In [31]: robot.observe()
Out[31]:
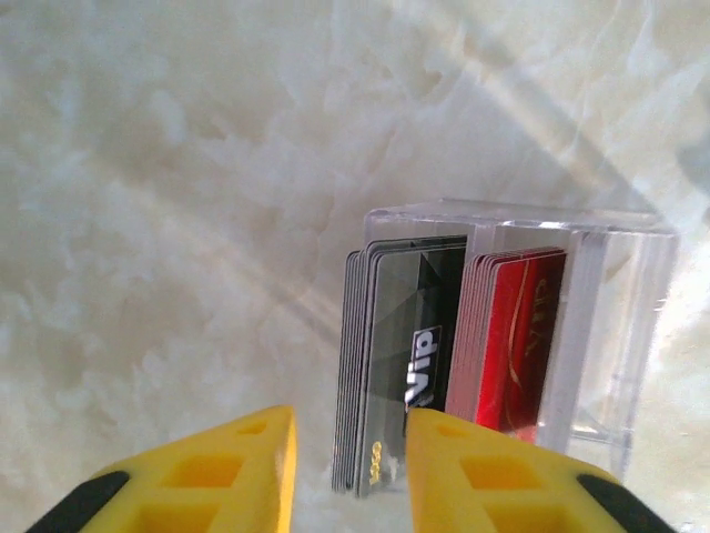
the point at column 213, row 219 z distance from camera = 22 cm
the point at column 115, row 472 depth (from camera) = 6 cm
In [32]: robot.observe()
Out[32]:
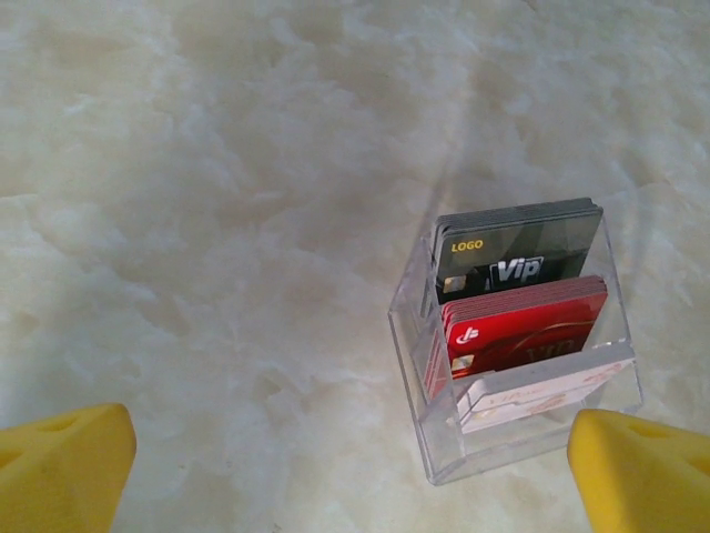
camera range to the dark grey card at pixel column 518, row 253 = 20 cm
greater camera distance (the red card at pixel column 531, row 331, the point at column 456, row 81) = The point at column 456, row 81
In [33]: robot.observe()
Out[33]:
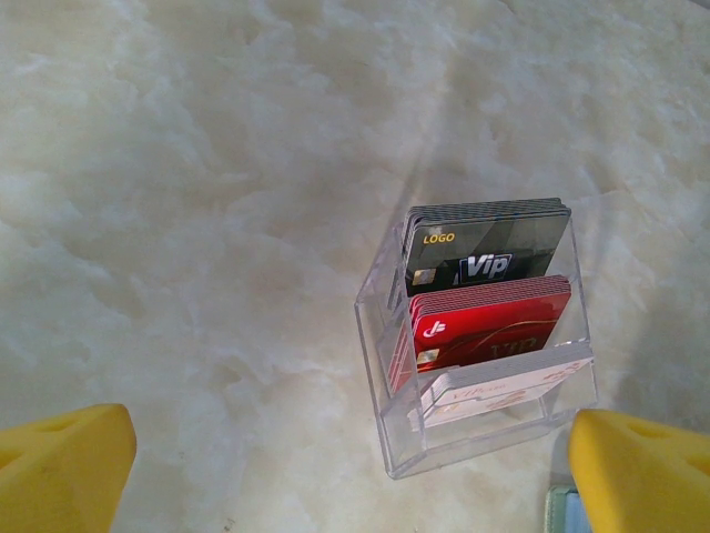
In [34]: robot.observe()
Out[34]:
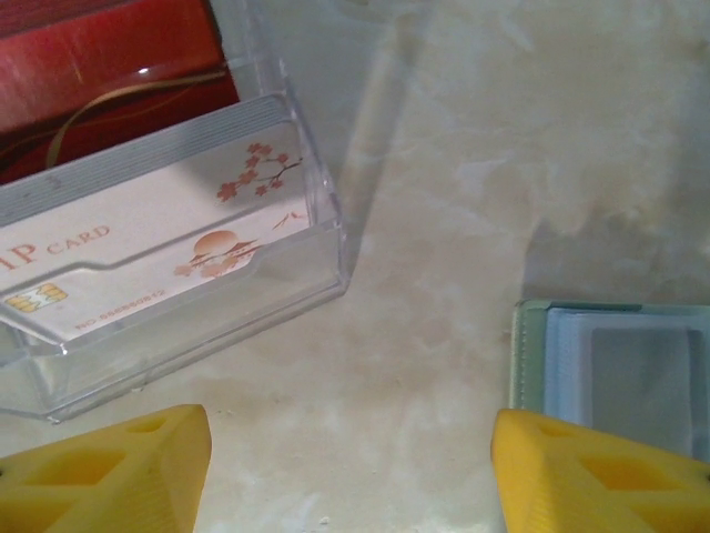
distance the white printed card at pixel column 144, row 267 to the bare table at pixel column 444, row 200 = 11 cm
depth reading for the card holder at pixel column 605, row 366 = 15 cm
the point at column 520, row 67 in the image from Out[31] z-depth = 18 cm
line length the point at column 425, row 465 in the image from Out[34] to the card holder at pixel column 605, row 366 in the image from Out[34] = 7 cm
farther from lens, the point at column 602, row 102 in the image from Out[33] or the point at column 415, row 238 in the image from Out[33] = The point at column 602, row 102 in the image from Out[33]
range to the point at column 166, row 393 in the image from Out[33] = 20 cm
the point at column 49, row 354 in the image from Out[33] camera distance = 19 cm
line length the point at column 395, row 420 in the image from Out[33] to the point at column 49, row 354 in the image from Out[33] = 17 cm
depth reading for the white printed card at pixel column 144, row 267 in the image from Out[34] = 12 cm
